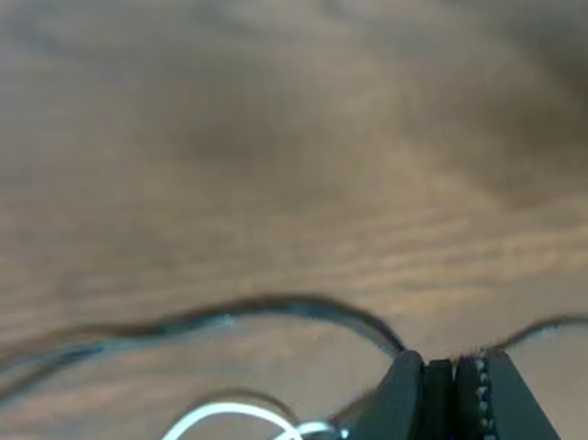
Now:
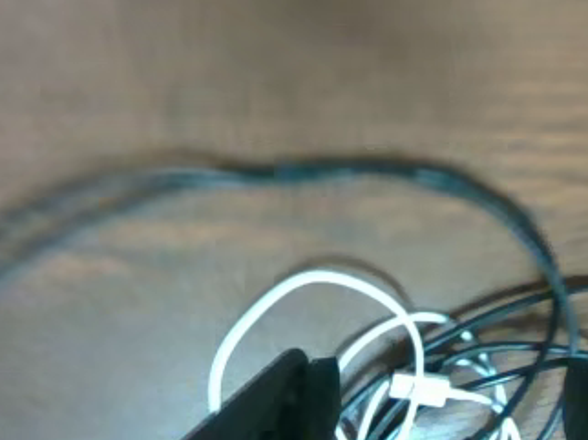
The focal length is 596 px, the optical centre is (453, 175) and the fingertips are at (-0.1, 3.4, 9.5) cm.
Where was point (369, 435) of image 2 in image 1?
out of view
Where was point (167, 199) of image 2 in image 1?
[66, 371]
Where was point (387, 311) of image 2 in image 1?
[276, 427]
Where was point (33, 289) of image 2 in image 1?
out of view
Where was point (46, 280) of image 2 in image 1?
out of view
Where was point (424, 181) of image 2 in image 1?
[292, 313]
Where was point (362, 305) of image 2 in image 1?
[253, 428]
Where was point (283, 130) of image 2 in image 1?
[167, 294]
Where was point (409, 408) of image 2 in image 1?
out of view
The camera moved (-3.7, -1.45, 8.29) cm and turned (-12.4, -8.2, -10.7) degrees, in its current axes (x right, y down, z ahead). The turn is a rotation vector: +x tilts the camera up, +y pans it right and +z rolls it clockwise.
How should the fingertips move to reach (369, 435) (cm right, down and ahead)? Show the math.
Match in image 1: out of view, so can't triangulate
Depth by eye: about 27.6 cm
Right of the camera = (x - centre x) * depth / focal length = (369 - 453) * 27.6 / 596 = -3.9 cm
Down from the camera = (y - centre y) * depth / focal length = (435 - 175) * 27.6 / 596 = 12.0 cm
Offset = (right, down, depth) - fingertips = (-3.9, 12.0, 27.6) - (-0.1, 3.4, 9.5) = (-3.8, 8.6, 18.1) cm
Between the fingers? no
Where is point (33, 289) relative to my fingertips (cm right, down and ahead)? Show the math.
Match in image 1: out of view, so can't triangulate
Depth by eye: about 25.5 cm
Right of the camera: about -18.2 cm
Down from the camera: about 4.9 cm
Offset = (right, down, depth) - fingertips = (-18.2, 4.9, 25.5) - (-0.1, 3.4, 9.5) = (-18.1, 1.5, 16.0) cm
Between the fingers? no
